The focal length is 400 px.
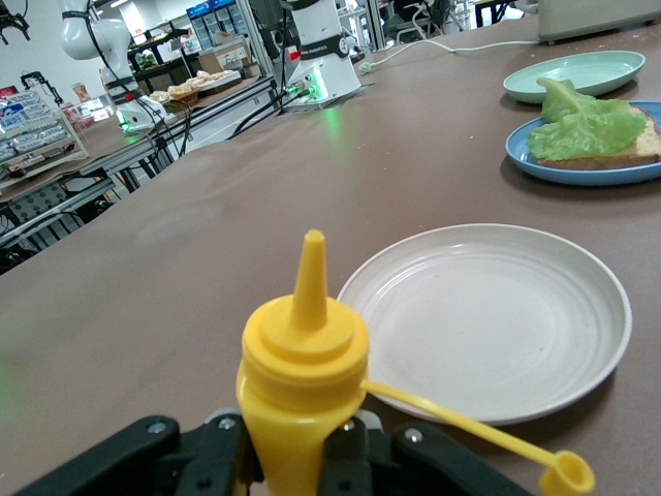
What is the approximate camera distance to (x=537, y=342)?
264 mm

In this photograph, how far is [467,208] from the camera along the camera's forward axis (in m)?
0.44

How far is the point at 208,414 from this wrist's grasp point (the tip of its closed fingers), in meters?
0.17

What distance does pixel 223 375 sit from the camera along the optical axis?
1.079ft

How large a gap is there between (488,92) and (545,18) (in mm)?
341

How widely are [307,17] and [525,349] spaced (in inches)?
38.29

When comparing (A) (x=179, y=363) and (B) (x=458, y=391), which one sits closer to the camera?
(B) (x=458, y=391)

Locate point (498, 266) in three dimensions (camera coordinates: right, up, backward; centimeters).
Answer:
(13.8, -1.4, -33.3)

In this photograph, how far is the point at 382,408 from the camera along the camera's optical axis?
10.26 inches

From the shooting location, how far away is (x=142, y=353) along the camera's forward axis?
38.4 centimetres

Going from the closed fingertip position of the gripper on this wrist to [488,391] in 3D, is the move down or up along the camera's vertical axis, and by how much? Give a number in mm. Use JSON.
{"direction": "down", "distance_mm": 27}

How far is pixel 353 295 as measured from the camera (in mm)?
338

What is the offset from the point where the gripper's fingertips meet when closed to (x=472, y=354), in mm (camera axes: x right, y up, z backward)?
(106, -12, -107)

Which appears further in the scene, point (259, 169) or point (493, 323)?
point (259, 169)

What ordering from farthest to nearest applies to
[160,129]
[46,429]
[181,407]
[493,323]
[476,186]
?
[160,129]
[476,186]
[46,429]
[181,407]
[493,323]

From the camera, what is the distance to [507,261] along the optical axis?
1.087 ft

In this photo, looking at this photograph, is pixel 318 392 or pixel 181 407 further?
pixel 181 407

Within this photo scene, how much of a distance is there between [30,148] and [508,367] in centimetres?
173.2

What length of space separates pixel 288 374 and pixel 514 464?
175 mm

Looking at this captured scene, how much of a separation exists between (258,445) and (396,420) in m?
0.16

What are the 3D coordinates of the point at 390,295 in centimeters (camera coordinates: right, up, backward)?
(4.9, -3.9, -34.2)

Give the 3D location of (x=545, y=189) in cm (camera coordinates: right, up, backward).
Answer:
(22.8, 6.5, -42.6)

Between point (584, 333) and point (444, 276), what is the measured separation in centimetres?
11.5

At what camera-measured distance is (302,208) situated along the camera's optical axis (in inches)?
21.92

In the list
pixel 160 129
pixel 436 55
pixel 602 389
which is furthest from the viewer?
pixel 160 129

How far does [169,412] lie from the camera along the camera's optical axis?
1.023 ft

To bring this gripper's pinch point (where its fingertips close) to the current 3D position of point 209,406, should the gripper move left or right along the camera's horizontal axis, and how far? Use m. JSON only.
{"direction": "left", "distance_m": 0.085}
